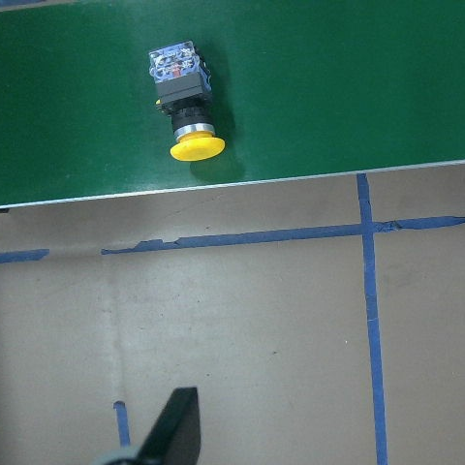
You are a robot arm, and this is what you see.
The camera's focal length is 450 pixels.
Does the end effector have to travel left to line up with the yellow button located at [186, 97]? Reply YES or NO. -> YES
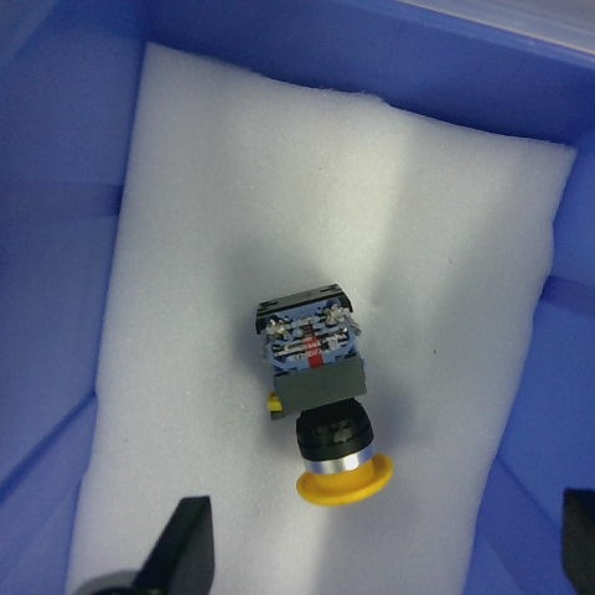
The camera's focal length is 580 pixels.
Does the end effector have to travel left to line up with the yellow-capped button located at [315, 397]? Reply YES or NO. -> YES
